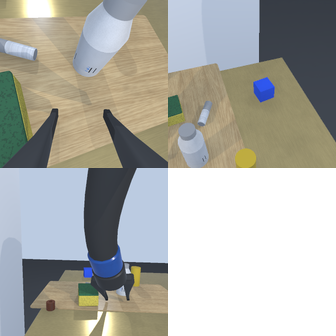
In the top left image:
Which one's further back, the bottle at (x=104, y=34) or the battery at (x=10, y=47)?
battery

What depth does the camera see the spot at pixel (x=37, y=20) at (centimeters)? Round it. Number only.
18

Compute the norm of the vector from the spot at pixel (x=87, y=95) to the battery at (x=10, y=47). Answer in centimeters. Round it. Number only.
12

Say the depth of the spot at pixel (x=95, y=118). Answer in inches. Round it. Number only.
6

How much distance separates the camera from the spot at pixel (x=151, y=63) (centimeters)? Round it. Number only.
22

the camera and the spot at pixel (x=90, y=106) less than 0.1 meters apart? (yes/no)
no

